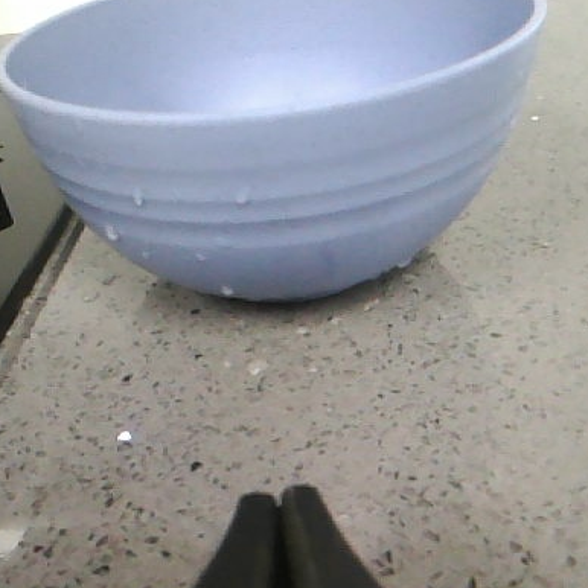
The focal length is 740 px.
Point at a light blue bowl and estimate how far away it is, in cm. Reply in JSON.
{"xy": [267, 145], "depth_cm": 15.6}
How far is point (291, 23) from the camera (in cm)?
28.5
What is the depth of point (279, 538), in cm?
9.6
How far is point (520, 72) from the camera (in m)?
0.177
